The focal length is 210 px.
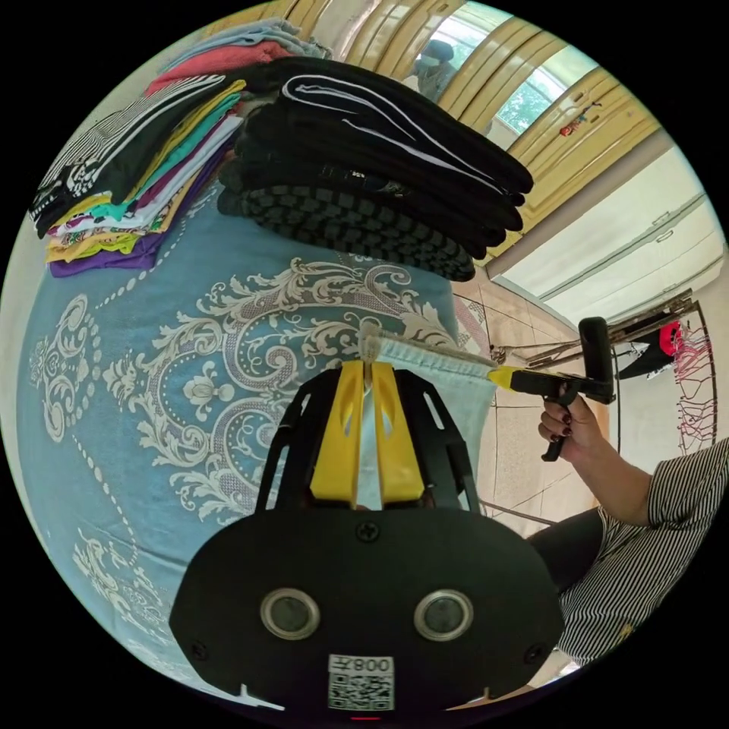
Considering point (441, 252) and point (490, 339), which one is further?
point (490, 339)

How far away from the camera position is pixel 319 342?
0.695 feet

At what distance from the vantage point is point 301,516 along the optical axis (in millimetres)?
50

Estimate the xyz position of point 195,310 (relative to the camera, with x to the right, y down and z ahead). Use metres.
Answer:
(-0.182, -0.065, 0.177)

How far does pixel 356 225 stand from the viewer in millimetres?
212

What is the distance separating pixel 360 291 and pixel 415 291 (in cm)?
7.5

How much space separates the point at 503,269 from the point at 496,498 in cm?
128.1

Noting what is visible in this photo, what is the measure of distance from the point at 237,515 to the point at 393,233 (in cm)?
34.5

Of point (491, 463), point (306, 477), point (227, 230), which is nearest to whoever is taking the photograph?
point (306, 477)

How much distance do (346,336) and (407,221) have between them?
0.151 m

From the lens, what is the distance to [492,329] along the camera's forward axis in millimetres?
1036

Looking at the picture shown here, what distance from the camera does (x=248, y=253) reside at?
0.678 ft

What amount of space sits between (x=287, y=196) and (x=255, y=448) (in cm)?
25.1

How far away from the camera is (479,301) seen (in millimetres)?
1049

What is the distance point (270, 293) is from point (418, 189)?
0.620 feet

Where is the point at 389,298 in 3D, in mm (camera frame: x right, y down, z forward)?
(26, -88, 246)

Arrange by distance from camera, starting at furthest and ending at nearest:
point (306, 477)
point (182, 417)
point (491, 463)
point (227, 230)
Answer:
point (491, 463) > point (227, 230) > point (182, 417) > point (306, 477)

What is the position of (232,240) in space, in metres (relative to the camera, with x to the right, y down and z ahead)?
(-0.167, -0.163, 0.203)

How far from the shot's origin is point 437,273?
279 mm

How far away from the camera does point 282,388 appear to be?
0.192 meters

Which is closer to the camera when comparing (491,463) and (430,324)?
(430,324)

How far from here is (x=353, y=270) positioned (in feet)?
0.796
